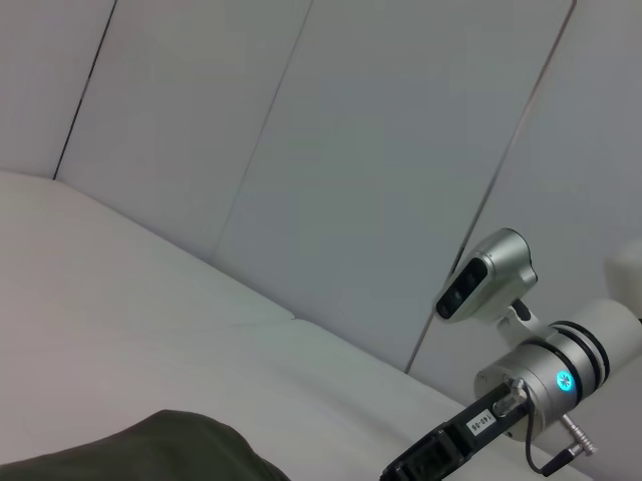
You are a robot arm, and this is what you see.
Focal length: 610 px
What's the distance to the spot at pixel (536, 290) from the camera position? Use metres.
Somewhere near 0.836 m.
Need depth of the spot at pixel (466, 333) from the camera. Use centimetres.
I'd estimate 87.2 cm.
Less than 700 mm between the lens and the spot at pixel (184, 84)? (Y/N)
N
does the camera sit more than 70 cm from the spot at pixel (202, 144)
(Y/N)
Y
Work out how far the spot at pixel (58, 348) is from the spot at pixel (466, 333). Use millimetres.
roughly 555 mm
